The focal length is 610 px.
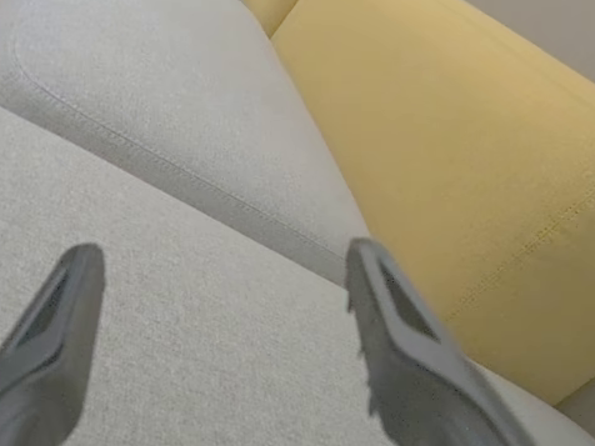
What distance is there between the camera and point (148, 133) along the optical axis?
0.626 meters

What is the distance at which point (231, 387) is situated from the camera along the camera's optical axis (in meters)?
0.338

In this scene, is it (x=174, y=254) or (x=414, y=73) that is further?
(x=414, y=73)

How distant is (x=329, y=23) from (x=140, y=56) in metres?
0.806

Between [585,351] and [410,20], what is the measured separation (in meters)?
0.653

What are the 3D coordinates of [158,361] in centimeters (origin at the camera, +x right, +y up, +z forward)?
(-7.2, -7.2, 31.3)

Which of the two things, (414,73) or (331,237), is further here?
(414,73)

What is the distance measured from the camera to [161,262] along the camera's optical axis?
38.7 cm

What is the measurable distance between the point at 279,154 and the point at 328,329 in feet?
1.166

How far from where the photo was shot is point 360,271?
0.330ft

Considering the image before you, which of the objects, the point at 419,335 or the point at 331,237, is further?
the point at 331,237

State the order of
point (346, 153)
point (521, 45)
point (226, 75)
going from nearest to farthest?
1. point (226, 75)
2. point (521, 45)
3. point (346, 153)

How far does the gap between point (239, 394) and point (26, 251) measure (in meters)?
0.139

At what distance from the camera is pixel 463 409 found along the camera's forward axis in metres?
0.074

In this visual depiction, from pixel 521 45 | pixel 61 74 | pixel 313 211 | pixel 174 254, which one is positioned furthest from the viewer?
pixel 521 45

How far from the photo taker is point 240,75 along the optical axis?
950mm

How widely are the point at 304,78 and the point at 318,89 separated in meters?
0.092

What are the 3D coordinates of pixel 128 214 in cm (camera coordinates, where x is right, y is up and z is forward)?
(-11.7, 0.6, 41.2)

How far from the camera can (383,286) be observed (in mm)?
94

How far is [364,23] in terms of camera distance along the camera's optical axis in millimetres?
1298

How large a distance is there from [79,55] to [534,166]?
0.559m

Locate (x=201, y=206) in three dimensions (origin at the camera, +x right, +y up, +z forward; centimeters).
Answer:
(-10.5, 1.8, 65.9)

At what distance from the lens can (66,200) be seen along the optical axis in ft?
1.223
